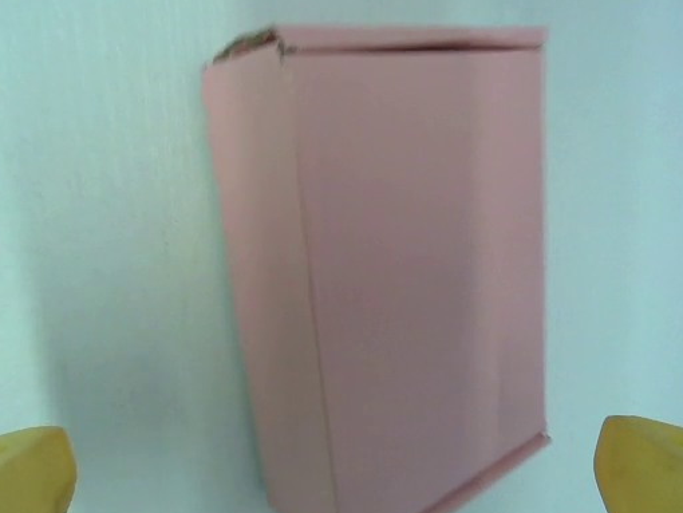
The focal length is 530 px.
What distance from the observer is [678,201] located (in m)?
0.310

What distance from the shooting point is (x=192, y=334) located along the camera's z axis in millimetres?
159

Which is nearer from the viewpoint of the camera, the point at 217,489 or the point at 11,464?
the point at 11,464

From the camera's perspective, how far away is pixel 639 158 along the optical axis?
0.281 m

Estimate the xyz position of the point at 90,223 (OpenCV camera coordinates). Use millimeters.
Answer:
(-68, -9, 138)

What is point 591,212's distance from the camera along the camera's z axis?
0.264 metres

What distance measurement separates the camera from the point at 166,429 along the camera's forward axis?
0.160 metres

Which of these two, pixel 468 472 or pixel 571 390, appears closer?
pixel 468 472

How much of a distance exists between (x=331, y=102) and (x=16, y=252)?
3.48 inches

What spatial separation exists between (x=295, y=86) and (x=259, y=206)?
0.035m

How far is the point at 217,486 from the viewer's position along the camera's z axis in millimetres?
173

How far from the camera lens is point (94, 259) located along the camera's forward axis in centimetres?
14.0

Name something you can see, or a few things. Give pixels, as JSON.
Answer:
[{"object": "paper box", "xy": [407, 284]}]

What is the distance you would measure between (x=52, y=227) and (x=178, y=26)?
0.212ft

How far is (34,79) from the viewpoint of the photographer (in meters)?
0.125

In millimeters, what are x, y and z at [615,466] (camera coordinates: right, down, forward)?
(46, 36, 91)

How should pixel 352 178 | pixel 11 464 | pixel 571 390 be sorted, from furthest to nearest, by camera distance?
pixel 571 390 > pixel 352 178 > pixel 11 464

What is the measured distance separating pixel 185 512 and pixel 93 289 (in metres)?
0.080
